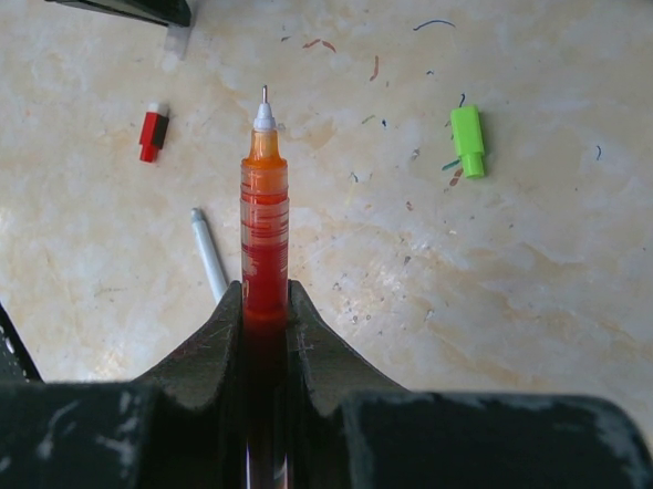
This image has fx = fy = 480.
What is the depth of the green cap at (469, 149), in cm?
24.0
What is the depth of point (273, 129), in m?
0.092
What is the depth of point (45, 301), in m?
0.371
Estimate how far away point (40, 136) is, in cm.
39.8
